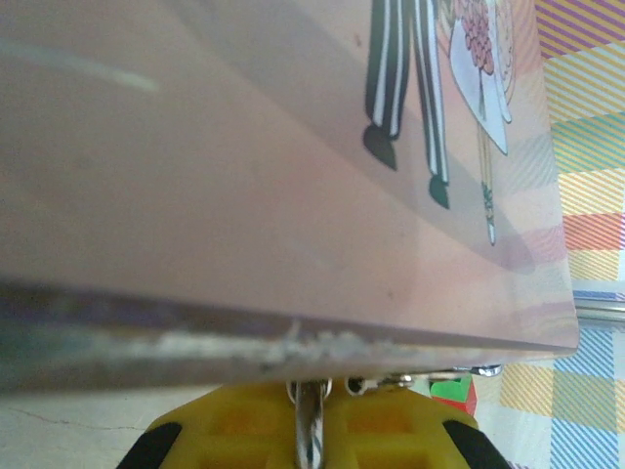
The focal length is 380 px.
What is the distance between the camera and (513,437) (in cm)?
66.4

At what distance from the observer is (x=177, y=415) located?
6.5cm

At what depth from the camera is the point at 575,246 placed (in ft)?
2.046

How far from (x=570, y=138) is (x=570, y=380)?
1.476 feet

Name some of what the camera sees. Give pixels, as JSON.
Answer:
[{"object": "padlock", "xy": [312, 435]}]

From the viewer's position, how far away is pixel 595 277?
2.174ft

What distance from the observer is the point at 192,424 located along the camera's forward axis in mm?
62

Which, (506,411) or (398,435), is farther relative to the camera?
(506,411)

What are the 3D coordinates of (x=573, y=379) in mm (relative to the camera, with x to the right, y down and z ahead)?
(475, 256, 675)

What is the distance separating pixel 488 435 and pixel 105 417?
0.645 meters

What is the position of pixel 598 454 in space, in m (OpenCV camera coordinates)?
(0.458, 0.345, 0.599)

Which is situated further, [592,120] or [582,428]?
[582,428]

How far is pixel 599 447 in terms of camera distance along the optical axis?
604 millimetres

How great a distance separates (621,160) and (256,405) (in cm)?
59.3

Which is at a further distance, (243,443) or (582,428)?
(582,428)

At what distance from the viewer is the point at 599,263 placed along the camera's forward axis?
63.5cm

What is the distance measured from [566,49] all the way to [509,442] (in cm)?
62.0

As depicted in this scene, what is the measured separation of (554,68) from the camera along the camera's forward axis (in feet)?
1.393
